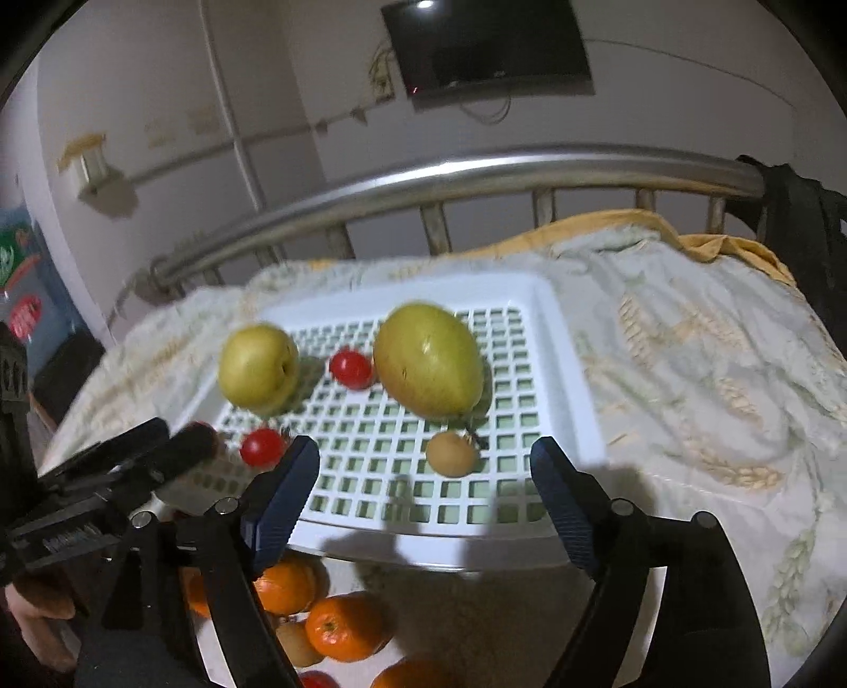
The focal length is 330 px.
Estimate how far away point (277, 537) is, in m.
0.073
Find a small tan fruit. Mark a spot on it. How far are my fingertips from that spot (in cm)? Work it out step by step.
Where the fingertips would meet: at (423, 443), depth ≈ 12.9 cm
Small tan fruit: at (450, 453), depth ≈ 16.8 cm
Ahead = object depth − fingertip depth = 16.8 − 12.9 = 3.9 cm
Right of the fingertips ≈ 1.5 cm
Down from the fingertips ≈ 1.7 cm
Straight-line distance = √(ahead² + right² + down²) = √(3.9² + 1.5² + 1.7²) = 4.5 cm
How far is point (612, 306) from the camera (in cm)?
24.9
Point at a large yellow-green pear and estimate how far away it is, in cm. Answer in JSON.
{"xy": [429, 360], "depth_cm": 17.9}
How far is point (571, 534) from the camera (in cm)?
7.2
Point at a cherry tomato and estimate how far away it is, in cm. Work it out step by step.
Location: (350, 369)
Edge pixels: (331, 357), (373, 382)
Size in the image = √((373 − 331)² + (382 − 357)²) = 49 px
Actual size ≈ 3.8 cm
Distance from the camera = focal length × actual size / size in the image = 330 × 3.8 / 49 = 25.6 cm
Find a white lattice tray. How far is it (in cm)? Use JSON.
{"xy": [574, 381], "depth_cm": 17.9}
